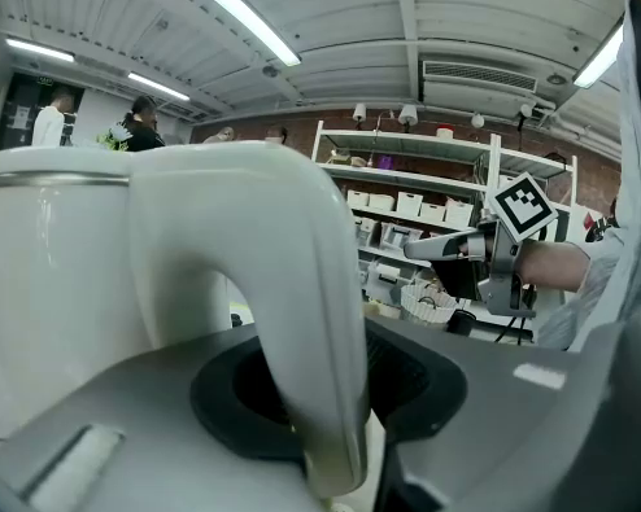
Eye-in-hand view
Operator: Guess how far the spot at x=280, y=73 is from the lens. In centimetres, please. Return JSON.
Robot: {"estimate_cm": 210}
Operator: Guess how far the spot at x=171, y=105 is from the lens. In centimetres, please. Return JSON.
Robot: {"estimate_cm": 302}
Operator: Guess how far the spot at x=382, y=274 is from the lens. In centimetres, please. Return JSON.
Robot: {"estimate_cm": 172}
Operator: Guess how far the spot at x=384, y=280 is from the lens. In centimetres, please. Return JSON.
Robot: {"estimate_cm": 173}
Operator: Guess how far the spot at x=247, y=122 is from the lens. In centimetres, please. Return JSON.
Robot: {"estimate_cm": 322}
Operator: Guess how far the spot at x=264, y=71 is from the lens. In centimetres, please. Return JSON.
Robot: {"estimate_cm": 164}
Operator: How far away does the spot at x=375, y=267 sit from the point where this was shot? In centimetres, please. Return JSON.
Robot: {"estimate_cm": 195}
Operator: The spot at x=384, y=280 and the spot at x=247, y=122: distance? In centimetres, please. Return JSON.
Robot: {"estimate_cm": 384}
